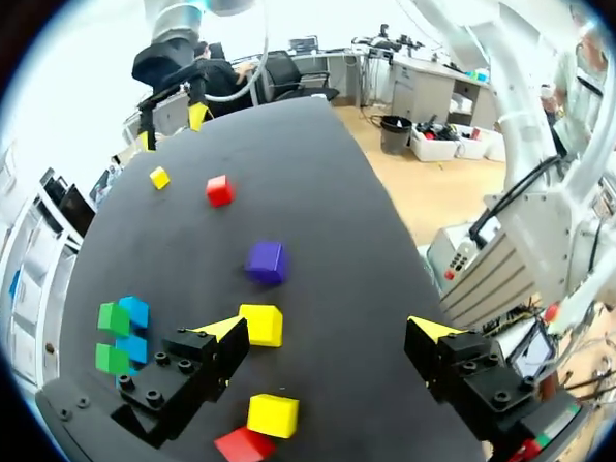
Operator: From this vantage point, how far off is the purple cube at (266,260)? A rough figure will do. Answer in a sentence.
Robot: From the viewpoint of this photo, the purple cube at (266,260) is 8 inches away.
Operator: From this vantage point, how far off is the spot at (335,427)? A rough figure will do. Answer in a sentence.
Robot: From the viewpoint of this photo, the spot at (335,427) is 5 inches away.
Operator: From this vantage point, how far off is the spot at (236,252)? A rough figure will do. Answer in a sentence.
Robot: From the viewpoint of this photo, the spot at (236,252) is 10 inches away.
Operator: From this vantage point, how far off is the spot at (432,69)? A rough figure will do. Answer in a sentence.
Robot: From the viewpoint of this photo, the spot at (432,69) is 45 inches away.
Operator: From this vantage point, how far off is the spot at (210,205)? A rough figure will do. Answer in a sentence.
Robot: From the viewpoint of this photo, the spot at (210,205) is 12 inches away.
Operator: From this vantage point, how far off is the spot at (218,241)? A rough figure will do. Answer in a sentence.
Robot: From the viewpoint of this photo, the spot at (218,241) is 10 inches away.
